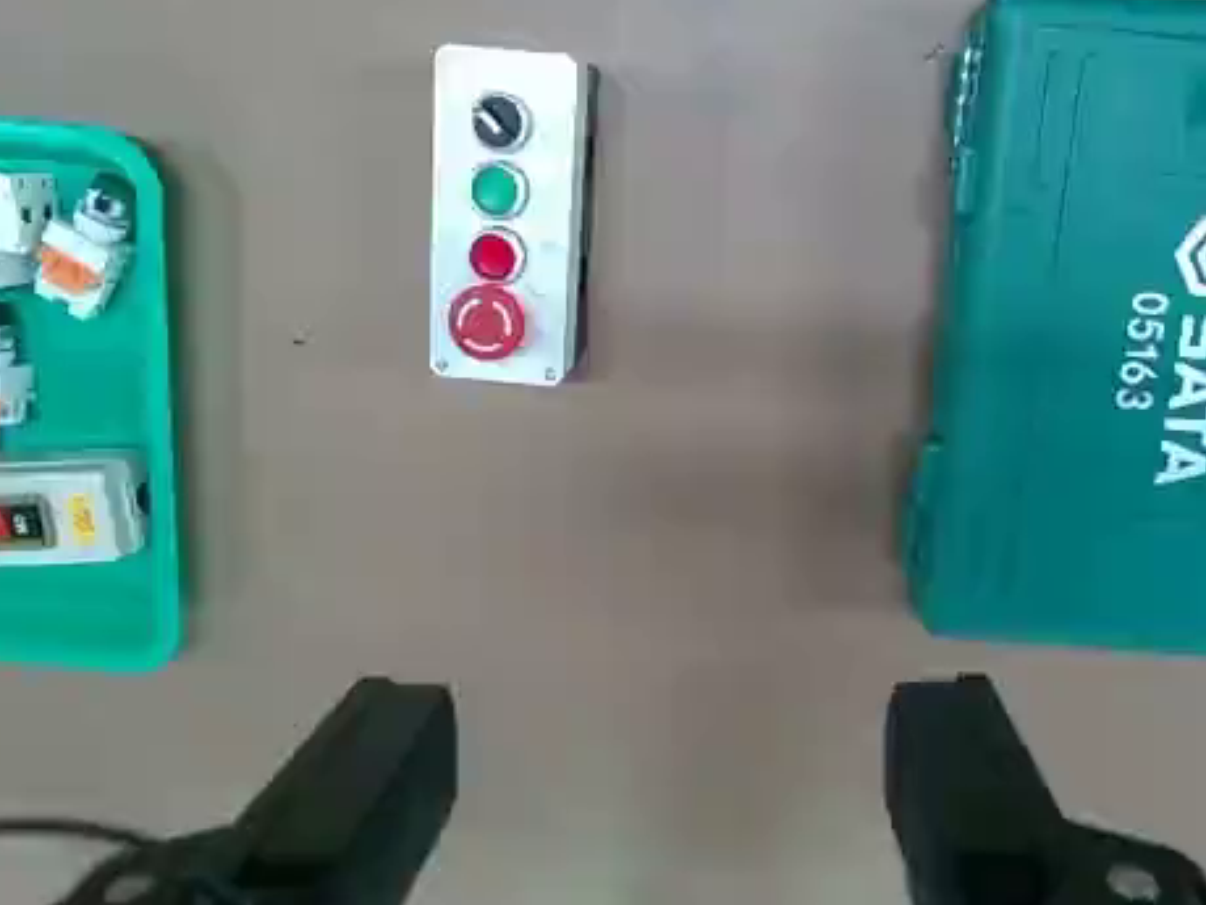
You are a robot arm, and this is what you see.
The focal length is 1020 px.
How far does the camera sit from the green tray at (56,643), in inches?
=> About 25.5in.
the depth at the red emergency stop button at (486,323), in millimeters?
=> The camera is 519mm from the red emergency stop button at (486,323).
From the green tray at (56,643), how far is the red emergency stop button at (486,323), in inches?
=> It's about 15.4in.
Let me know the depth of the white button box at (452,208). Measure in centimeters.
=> About 51.5cm from the camera.
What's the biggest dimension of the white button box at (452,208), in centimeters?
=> close to 16.7cm
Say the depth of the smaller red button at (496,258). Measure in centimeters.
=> About 51.4cm.
